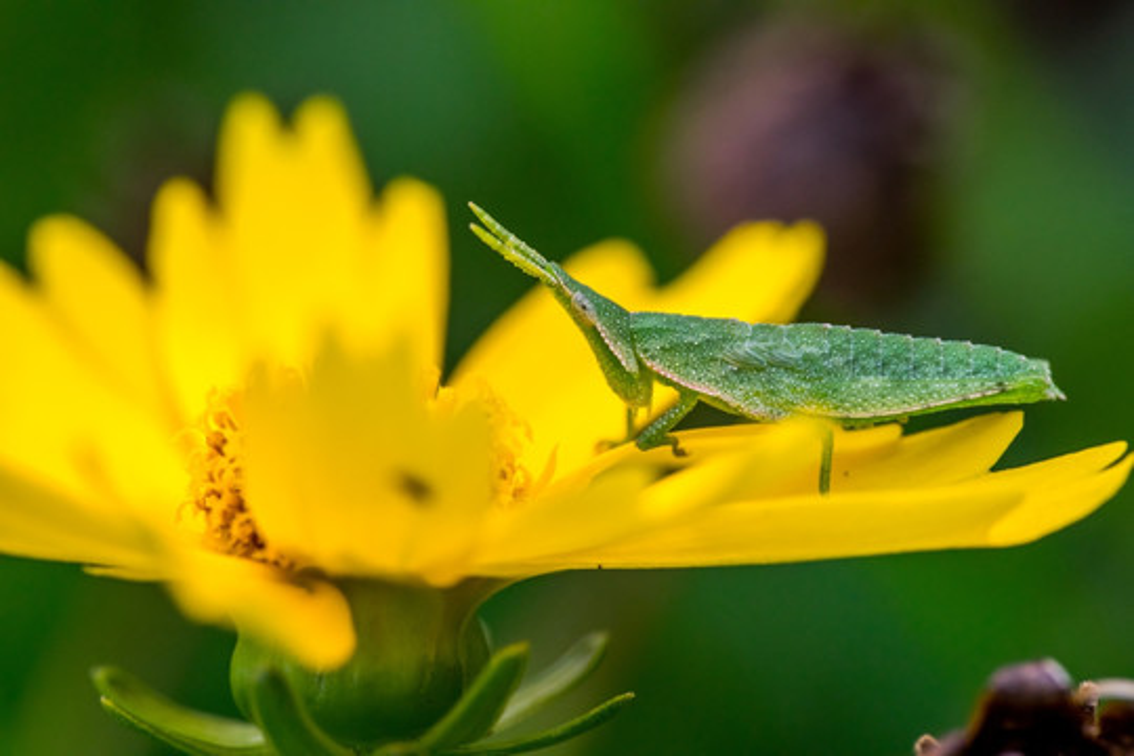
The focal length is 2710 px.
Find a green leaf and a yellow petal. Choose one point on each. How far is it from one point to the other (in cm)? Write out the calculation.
Green leaf: pixel (555, 679), depth ≈ 11.7 cm
Yellow petal: pixel (883, 517), depth ≈ 10.4 cm
Offset in the image plane ≈ 1.5 cm
Depth offset = 11.7 - 10.4 = 1.3 cm
Distance = √(offset in the image plane² + depth offset²) = √(1.5² + 1.3²) = 2.0 cm
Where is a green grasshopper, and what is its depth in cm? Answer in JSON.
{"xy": [778, 364], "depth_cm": 12.7}
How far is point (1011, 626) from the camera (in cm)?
15.1
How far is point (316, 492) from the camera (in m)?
0.11
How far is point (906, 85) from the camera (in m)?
0.17
